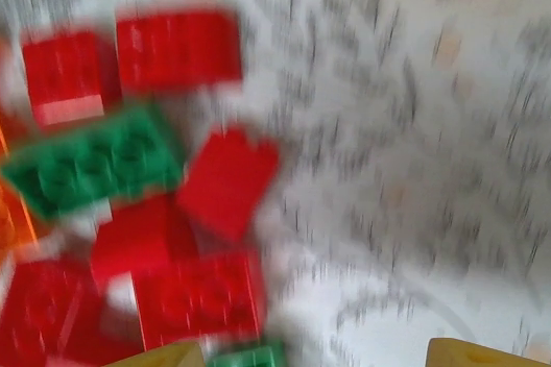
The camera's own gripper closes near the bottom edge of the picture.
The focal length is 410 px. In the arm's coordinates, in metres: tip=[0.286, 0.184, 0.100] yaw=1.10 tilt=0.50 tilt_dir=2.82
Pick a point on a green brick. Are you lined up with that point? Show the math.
Green brick: pixel (127, 154)
Going straight down, the gripper lands at: (329, 295)
Offset right in the image: about -0.080 m
Offset up in the image: about 0.061 m
Image right, in the arm's axes = (cos(yaw), sin(yaw)) = (cos(1.10), sin(1.10)) = (0.454, 0.891)
Image up, in the arm's axes = (-sin(yaw), cos(yaw)) = (-0.891, 0.454)
Move = offset right * image right + offset up * image up = -0.080 * (0.454, 0.891) + 0.061 * (-0.891, 0.454) = (-0.091, -0.044) m
Goal = tip + move = (0.286, 0.184) + (-0.091, -0.044) = (0.195, 0.140) m
Length of the move = sqrt((-0.091)^2 + (-0.044)^2) = 0.101 m
Lined up (within 0.02 m)? 0.101 >= 0.02, so no
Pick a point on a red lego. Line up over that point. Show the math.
Red lego: pixel (232, 172)
Going straight down, the gripper lands at: (329, 295)
Offset right in the image: about -0.038 m
Offset up in the image: about 0.053 m
Image right, in the arm's axes = (cos(yaw), sin(yaw)) = (cos(1.10), sin(1.10)) = (0.454, 0.891)
Image up, in the arm's axes = (-sin(yaw), cos(yaw)) = (-0.891, 0.454)
Move = offset right * image right + offset up * image up = -0.038 * (0.454, 0.891) + 0.053 * (-0.891, 0.454) = (-0.064, -0.010) m
Goal = tip + move = (0.286, 0.184) + (-0.064, -0.010) = (0.222, 0.174) m
Length of the move = sqrt((-0.064)^2 + (-0.010)^2) = 0.065 m
Lined up already (within 0.02 m)? 0.065 >= 0.02, so no
